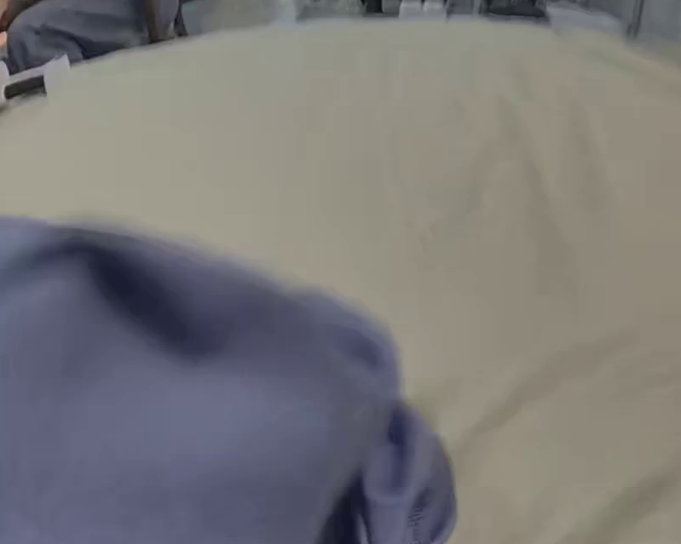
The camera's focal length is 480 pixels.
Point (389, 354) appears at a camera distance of 18.5 centimetres.
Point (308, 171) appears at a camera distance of 32.0 centimetres.
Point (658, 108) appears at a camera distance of 42.0 centimetres.
